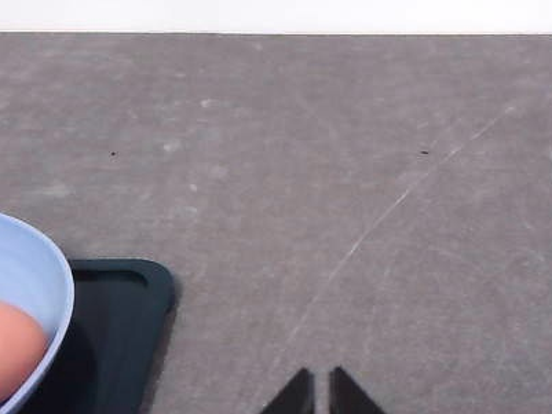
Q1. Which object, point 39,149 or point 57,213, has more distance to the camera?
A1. Point 39,149

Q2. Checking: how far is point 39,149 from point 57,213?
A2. 95mm

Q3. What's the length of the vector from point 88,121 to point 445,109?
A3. 291mm

